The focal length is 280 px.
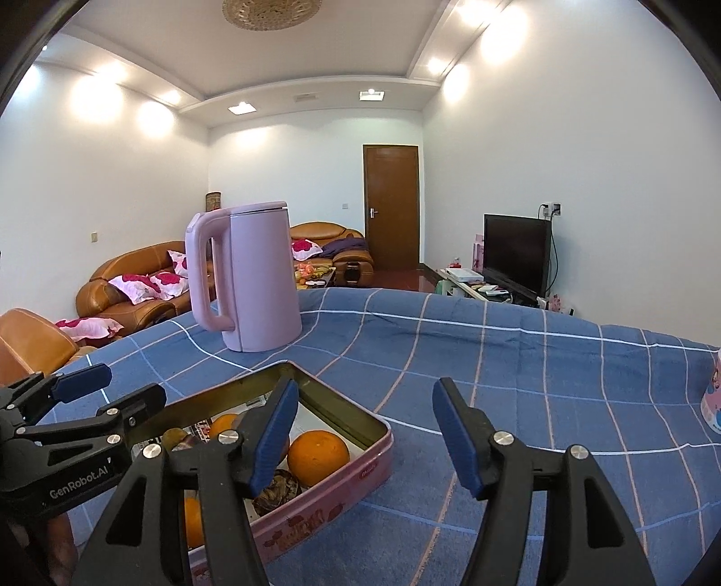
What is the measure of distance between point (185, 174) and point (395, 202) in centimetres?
327.2

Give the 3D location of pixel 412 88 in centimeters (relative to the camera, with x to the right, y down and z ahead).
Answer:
(66.8, -301.1, 282.1)

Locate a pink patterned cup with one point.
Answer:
(712, 406)

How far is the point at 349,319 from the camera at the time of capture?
431mm

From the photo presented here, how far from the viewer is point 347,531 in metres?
0.14

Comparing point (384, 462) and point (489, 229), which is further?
point (489, 229)

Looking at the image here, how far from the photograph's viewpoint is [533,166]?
139.4 centimetres

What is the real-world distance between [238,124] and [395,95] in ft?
8.37

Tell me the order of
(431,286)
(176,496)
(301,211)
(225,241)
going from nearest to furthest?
(176,496)
(225,241)
(431,286)
(301,211)

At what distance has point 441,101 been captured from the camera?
8.866 ft

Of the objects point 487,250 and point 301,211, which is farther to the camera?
point 301,211

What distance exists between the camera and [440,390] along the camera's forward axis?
101 millimetres

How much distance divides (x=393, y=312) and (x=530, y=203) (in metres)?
1.72

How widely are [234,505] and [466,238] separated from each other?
9.677ft

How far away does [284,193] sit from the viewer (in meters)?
3.89

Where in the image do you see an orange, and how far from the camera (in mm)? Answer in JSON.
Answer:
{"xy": [319, 458], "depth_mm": 168}

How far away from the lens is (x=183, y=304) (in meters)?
1.90

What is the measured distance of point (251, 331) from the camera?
379mm

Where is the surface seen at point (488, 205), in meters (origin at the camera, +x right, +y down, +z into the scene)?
(1.096, -0.919, 2.131)
